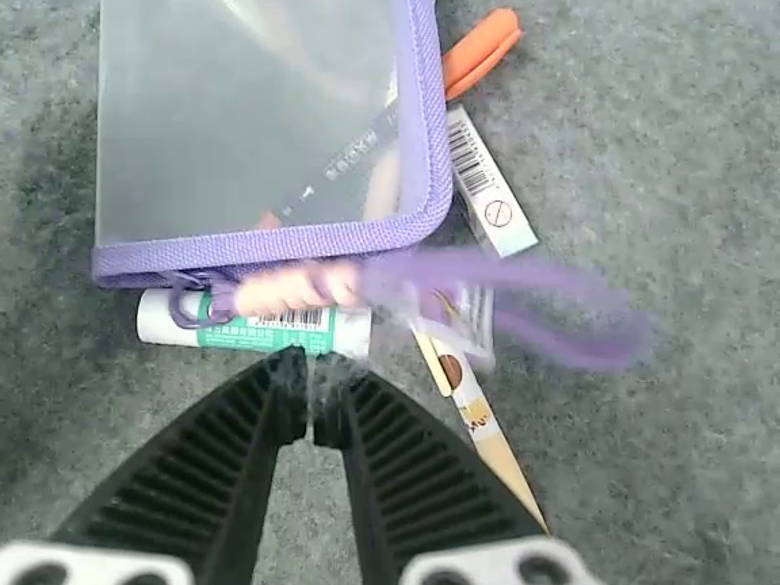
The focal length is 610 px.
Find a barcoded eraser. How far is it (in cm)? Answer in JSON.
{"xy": [496, 215], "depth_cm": 22.8}
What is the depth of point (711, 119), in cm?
25.8
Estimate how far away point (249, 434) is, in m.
0.105
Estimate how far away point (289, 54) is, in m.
0.257
